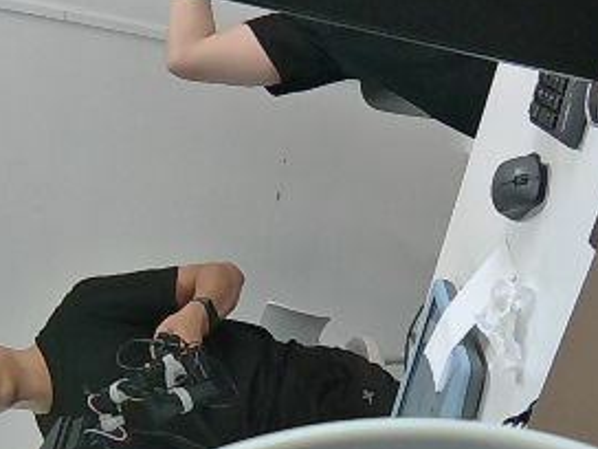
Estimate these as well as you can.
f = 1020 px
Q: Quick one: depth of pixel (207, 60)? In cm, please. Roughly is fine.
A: roughly 190 cm
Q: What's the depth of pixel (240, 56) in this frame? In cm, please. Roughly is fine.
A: roughly 188 cm
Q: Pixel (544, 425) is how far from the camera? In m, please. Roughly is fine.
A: roughly 0.76 m
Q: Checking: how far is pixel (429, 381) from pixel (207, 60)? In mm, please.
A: roughly 844 mm
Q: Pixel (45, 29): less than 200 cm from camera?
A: no
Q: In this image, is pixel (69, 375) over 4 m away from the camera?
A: no
